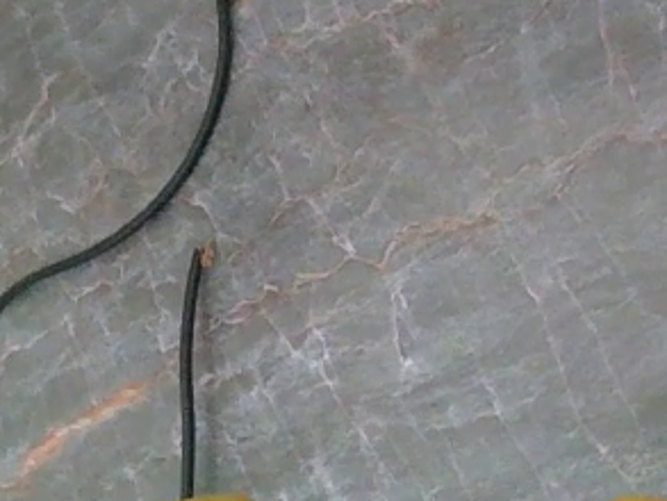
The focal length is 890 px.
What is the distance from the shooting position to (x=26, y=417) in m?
0.27

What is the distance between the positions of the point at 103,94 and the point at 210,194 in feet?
0.17

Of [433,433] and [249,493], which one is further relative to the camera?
[249,493]

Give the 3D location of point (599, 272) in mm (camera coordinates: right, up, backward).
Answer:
(56, -5, -181)

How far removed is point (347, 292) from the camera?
21.5cm

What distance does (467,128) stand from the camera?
19.9 cm

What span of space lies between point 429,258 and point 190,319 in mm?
67

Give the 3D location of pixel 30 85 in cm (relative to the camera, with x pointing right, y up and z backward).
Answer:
(-9.1, 5.1, -27.9)

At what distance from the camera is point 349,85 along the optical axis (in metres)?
0.22

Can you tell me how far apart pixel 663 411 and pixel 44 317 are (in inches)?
7.04

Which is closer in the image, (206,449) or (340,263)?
(340,263)

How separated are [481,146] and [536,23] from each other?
0.097 feet

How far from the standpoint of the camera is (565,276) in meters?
0.18

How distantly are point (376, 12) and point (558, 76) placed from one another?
0.05 meters

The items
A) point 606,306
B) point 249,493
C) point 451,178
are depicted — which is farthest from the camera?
point 249,493

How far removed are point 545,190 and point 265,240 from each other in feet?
0.25

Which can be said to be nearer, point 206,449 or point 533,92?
point 533,92

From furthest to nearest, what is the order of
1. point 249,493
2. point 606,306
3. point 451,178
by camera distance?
1. point 249,493
2. point 451,178
3. point 606,306

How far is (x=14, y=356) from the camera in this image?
0.28 meters

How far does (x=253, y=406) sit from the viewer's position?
0.23m

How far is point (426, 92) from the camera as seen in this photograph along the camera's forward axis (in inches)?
8.07

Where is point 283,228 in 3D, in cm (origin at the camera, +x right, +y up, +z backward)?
(-1.2, 0.6, -22.6)

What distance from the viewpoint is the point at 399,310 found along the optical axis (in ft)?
0.68
